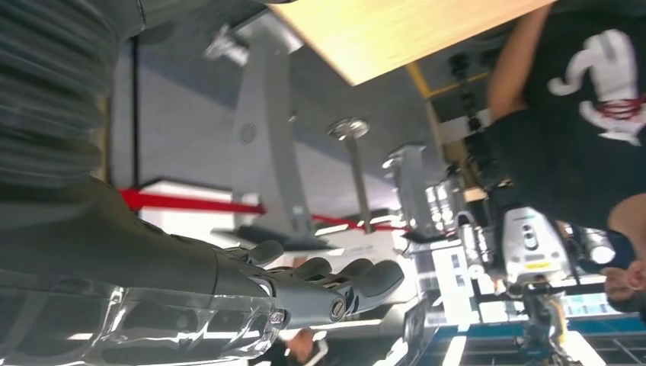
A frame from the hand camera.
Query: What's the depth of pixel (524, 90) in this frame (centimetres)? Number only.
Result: 89.3
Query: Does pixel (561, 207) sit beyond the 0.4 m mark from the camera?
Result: Yes.
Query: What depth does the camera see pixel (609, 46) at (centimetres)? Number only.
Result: 77.9
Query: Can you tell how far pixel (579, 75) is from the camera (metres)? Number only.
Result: 0.807
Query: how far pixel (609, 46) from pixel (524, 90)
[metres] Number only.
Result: 0.189
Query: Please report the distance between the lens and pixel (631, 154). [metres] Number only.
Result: 0.730
